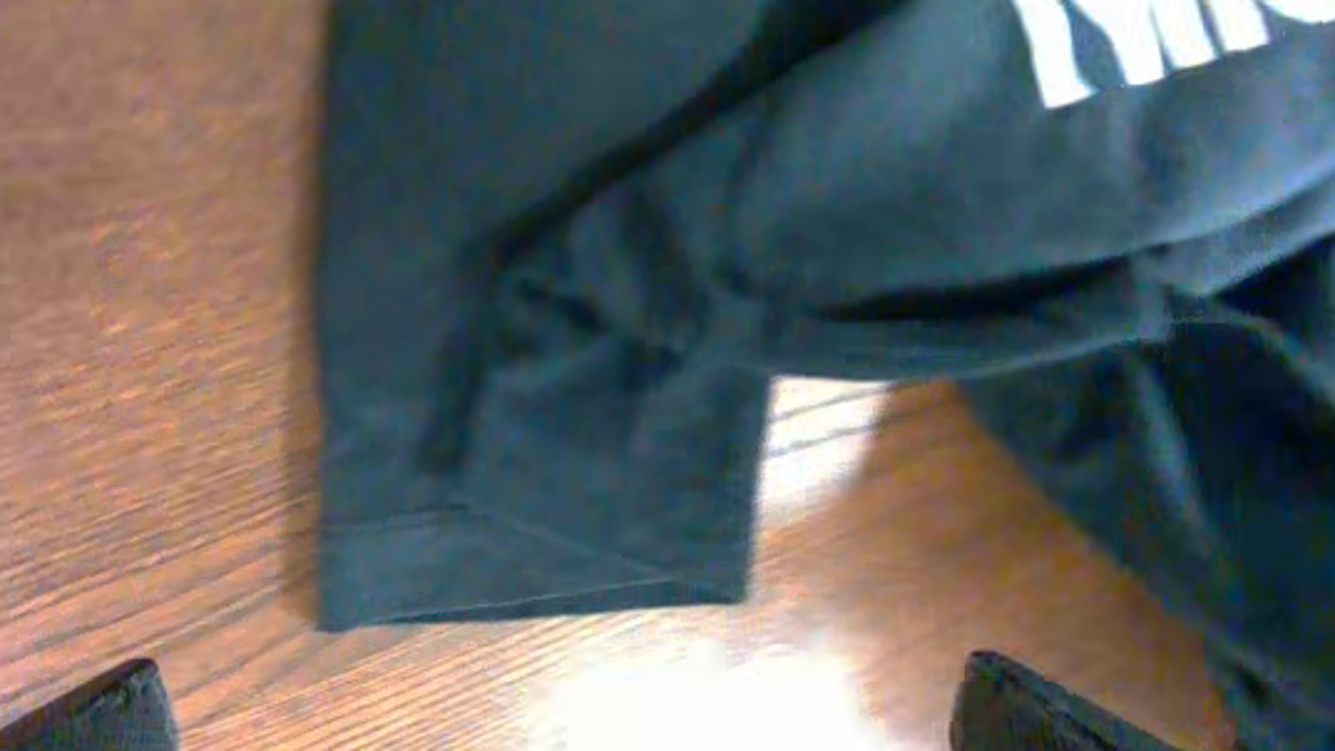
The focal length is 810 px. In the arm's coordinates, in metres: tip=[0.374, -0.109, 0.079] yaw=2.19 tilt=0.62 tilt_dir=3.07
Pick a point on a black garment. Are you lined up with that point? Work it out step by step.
Black garment: pixel (707, 177)
Where the gripper would land, going straight down: (394, 568)
Offset right in the picture ≈ 0.070 m
Offset up in the picture ≈ 0.091 m
Picture right, in the arm's axes = (cos(yaw), sin(yaw)) = (cos(2.19), sin(2.19)) = (-0.580, 0.814)
Picture up, in the arm's axes = (-sin(yaw), cos(yaw)) = (-0.814, -0.580)
Move = offset right · picture right + offset up · picture up = 0.070 · (-0.580, 0.814) + 0.091 · (-0.814, -0.580) = (-0.115, 0.004) m
New position = tip + move = (0.374, -0.109) + (-0.115, 0.004) = (0.259, -0.105) m
Length of the move = √((-0.115)² + 0.004²) = 0.115 m
Lined up (within 0.02 m)? 0.115 ≥ 0.02, so no
